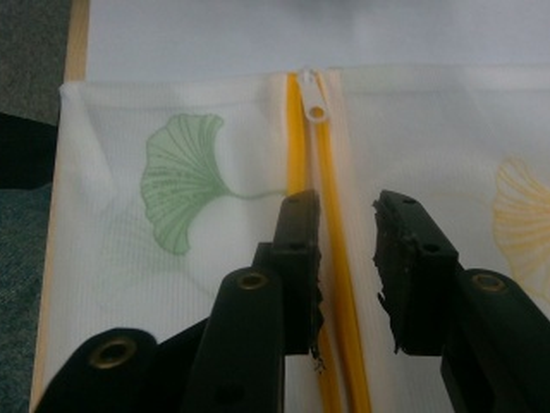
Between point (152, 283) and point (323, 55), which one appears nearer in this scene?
point (152, 283)

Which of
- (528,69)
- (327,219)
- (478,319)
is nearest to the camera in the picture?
(478,319)

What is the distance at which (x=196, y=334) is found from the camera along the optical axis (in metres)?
0.07

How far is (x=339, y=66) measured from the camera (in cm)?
16.0

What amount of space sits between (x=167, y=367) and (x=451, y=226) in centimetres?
10.8

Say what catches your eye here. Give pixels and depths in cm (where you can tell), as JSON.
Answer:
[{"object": "plastic zip", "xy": [320, 97], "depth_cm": 15.0}, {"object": "leaf-printed mesh bag", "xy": [499, 155]}]

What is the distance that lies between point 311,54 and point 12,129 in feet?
0.82

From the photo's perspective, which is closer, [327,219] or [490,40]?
[327,219]

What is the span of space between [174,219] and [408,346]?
0.307 ft

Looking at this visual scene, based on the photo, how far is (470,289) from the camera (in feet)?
0.22

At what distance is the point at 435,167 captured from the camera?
0.14 metres

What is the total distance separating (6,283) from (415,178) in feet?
0.70

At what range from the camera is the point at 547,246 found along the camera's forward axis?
124mm

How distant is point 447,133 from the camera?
0.15 meters

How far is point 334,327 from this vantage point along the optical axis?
111 millimetres

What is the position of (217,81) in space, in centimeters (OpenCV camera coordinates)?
(-2.4, -5.2, 15.8)

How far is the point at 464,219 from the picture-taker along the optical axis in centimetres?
13.2

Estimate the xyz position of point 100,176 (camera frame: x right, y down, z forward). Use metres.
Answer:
(-0.065, -0.011, 0.146)
